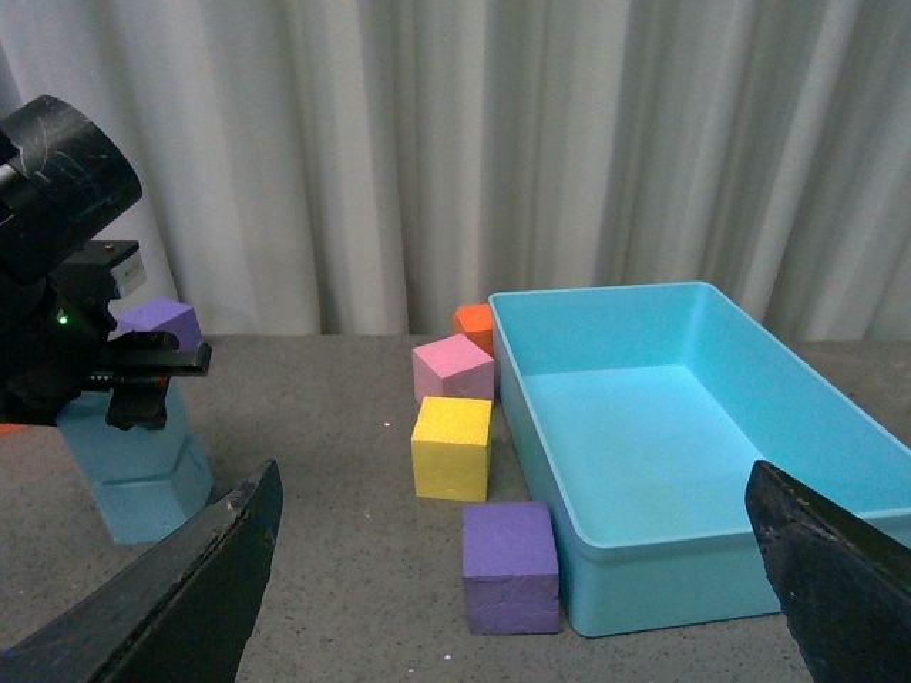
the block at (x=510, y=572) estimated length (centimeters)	8.2
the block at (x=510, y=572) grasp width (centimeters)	5.7
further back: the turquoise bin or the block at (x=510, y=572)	turquoise bin
